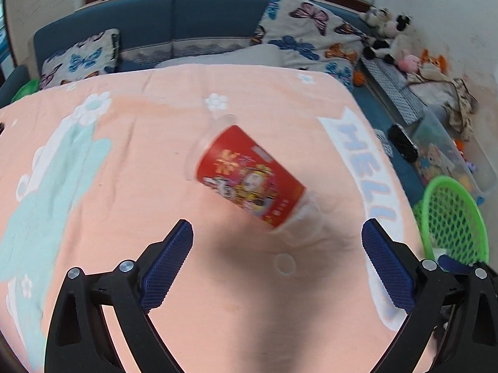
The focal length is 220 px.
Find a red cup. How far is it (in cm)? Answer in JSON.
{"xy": [250, 181], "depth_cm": 20.3}
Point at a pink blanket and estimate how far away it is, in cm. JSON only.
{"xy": [119, 203], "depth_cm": 21.2}
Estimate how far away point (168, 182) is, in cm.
24.6
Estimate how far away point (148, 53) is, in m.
0.897
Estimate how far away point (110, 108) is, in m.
0.288
